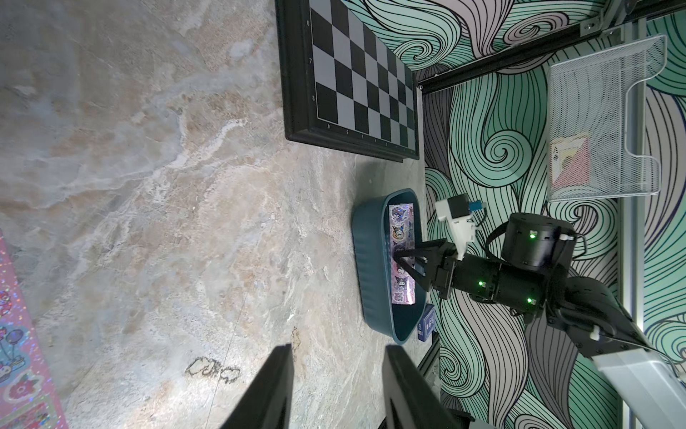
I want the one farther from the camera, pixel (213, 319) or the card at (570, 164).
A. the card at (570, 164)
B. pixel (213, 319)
A
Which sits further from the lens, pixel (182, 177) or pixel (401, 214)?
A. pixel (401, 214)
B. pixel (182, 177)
A
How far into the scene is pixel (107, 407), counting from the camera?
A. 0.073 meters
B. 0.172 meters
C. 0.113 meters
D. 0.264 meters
B
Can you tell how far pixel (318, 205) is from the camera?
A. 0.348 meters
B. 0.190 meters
A
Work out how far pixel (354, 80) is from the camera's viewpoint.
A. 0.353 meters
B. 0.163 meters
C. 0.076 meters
A
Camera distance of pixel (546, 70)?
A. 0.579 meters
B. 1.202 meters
A
